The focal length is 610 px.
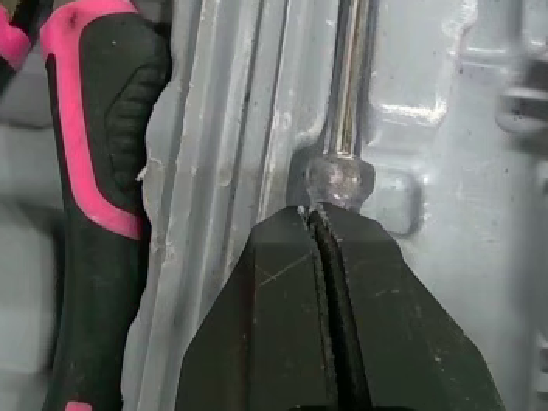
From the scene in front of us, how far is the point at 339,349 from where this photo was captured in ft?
0.226

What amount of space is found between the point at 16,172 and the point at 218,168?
3.6 cm

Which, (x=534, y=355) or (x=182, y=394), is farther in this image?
(x=534, y=355)

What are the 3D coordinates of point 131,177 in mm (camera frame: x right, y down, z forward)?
(-24, -5, 104)

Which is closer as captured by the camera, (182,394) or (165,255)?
(182,394)

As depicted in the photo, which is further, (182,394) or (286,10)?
(286,10)

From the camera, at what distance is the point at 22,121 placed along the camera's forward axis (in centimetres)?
11.0

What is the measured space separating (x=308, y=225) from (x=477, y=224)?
3.7cm

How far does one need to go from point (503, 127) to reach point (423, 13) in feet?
0.087

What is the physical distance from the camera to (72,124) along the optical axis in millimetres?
101

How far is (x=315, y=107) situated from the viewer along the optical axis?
4.36 inches

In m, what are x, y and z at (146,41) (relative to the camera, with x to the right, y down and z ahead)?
(-0.022, -0.029, 0.107)

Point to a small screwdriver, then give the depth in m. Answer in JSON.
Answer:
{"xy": [354, 6], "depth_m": 0.115}

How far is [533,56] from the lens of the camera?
119 millimetres

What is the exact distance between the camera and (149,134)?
106 millimetres

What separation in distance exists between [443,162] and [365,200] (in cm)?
1.8

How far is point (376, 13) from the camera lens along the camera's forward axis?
115mm

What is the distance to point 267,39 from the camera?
0.110m
